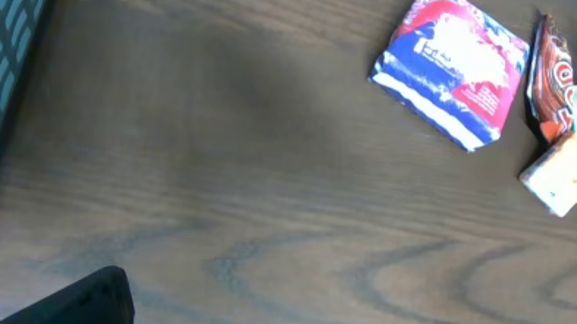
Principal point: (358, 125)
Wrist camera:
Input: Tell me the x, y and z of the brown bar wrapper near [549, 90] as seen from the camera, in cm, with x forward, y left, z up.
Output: (51.2, -20.6, 3.8)
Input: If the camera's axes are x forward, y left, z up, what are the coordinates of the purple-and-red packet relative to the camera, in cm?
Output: (45.0, -8.8, 6.1)
